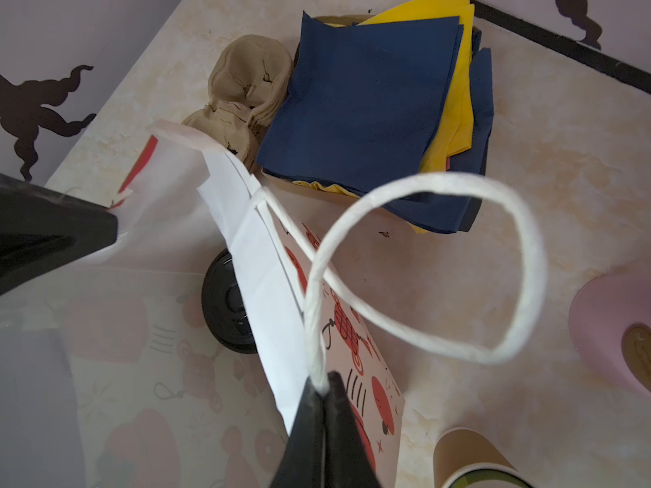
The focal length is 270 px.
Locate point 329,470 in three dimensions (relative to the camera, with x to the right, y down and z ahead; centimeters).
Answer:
(0.1, 4.6, 6.3)

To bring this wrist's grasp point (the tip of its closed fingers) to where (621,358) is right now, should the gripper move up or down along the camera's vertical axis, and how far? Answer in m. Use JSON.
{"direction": "down", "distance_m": 0.039}

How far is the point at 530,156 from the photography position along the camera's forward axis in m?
0.316

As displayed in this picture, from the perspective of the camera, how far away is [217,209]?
14.0 centimetres

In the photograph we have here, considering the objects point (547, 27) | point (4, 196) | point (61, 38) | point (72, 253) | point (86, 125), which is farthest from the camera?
point (86, 125)

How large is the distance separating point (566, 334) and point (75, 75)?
0.822 meters

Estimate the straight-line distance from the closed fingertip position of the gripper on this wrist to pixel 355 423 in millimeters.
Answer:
27

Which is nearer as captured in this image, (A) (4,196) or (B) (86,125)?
(A) (4,196)

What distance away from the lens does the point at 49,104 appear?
1.580ft

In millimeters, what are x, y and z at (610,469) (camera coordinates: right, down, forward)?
(266, 197, 268)

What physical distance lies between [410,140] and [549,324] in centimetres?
23.3

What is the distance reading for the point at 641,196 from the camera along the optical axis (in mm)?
288

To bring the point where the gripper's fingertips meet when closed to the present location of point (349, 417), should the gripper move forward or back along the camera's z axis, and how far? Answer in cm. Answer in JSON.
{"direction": "back", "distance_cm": 2.3}

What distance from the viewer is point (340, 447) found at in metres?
0.065

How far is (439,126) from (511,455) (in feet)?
1.073

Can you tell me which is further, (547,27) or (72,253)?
(547,27)

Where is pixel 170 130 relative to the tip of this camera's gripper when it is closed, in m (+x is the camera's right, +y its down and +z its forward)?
(-0.070, -0.095, 0.027)

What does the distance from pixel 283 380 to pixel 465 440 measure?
0.243 meters

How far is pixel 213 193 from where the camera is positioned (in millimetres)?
140

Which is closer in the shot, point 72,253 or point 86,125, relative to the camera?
point 72,253

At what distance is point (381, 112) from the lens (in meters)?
0.316

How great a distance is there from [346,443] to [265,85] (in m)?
0.418

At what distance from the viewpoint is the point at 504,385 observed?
0.295m

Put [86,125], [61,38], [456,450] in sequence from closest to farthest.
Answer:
1. [456,450]
2. [61,38]
3. [86,125]

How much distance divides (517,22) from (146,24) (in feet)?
2.082

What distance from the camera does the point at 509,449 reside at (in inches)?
11.30

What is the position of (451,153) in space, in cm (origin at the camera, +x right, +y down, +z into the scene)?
(12.3, -8.4, 26.5)
